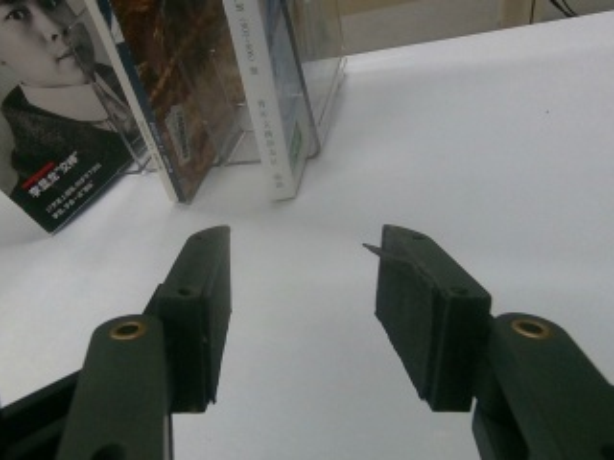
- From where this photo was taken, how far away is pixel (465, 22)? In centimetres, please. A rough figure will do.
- 202 cm
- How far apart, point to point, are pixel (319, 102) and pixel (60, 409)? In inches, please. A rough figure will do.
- 11 in
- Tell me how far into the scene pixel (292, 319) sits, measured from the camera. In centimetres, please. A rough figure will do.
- 21 cm
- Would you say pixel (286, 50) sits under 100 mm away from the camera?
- nope
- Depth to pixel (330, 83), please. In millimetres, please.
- 342 mm
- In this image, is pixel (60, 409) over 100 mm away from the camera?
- nope
